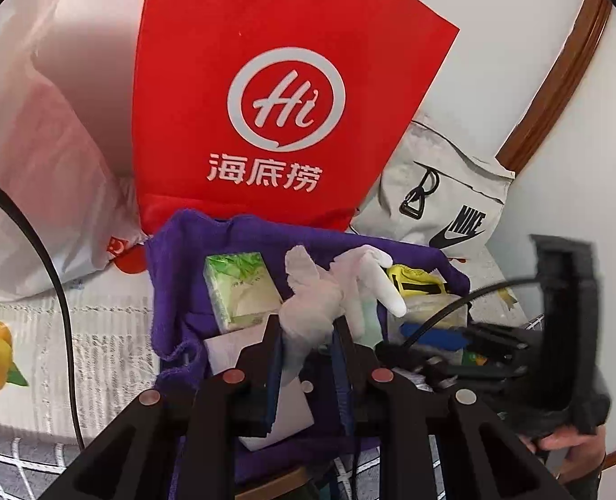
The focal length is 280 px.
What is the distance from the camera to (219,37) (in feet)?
0.418

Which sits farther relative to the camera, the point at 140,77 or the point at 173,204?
the point at 173,204

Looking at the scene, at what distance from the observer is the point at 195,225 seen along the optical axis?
23.1 cm

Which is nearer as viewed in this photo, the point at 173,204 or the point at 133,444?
the point at 133,444

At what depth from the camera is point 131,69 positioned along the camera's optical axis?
0.197 m

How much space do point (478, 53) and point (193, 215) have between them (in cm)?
48.9

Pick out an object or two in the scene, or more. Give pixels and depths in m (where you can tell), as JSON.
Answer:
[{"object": "purple cloth bin", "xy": [176, 283], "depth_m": 0.197}, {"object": "white plastic bag", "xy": [50, 157]}, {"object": "green tissue pack", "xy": [241, 292], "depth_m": 0.210}, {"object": "red bag", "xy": [284, 90], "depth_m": 0.169}, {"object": "wood-trimmed wall", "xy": [558, 76]}, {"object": "grey Nike bag", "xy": [441, 198], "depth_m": 0.317}]

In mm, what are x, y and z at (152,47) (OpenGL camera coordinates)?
(-98, 129, -119)

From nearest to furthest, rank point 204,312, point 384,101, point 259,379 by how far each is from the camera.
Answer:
point 259,379, point 384,101, point 204,312

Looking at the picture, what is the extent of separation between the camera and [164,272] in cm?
19.5

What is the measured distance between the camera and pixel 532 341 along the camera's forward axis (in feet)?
0.503

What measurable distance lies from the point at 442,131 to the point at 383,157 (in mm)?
117

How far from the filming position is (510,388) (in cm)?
11.5

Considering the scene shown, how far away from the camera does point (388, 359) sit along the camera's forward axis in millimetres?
183

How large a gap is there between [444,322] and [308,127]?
227mm

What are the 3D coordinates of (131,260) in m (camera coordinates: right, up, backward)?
(-0.166, -0.009, -0.222)

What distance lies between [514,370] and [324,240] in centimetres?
21.8

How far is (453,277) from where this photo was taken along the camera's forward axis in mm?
330
